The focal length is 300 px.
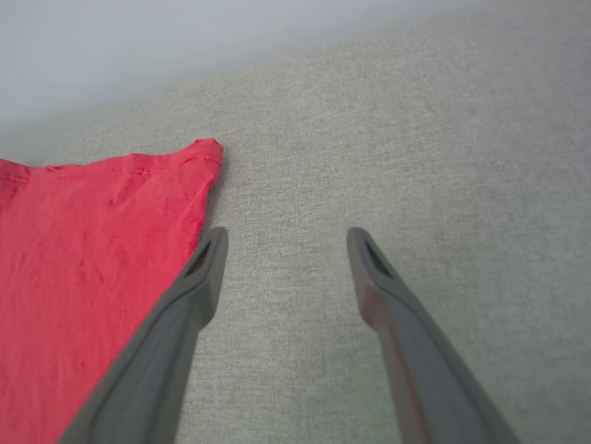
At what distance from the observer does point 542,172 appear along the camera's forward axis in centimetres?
16.9

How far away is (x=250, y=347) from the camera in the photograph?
16.4cm

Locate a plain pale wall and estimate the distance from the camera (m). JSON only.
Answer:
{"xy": [73, 49], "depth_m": 0.389}

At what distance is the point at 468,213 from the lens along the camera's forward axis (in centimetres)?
16.8

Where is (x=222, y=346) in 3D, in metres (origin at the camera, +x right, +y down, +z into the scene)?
(-0.041, 0.070, 0.167)

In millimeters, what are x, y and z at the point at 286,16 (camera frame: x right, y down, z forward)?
(-11, -257, 368)

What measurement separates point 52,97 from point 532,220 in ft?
2.094

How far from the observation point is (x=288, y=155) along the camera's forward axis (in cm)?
20.7

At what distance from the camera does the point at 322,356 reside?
0.156 m

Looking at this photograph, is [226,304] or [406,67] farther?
[406,67]

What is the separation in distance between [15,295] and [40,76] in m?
0.391

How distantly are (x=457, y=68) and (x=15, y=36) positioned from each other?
0.530 meters

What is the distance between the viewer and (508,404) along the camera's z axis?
13.5 cm

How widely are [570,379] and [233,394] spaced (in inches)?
6.27

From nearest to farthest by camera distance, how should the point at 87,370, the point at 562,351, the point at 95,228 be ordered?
the point at 562,351 < the point at 87,370 < the point at 95,228

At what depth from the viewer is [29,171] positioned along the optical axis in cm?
27.0

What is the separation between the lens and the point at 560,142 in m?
0.173

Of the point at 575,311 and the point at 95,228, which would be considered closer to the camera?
the point at 575,311
